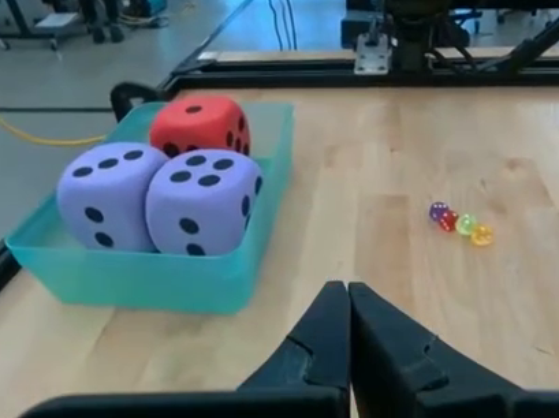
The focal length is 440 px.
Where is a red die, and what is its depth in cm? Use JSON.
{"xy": [201, 124], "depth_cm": 41.8}
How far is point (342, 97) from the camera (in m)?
0.650
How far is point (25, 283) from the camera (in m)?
0.383
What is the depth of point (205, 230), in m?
0.336
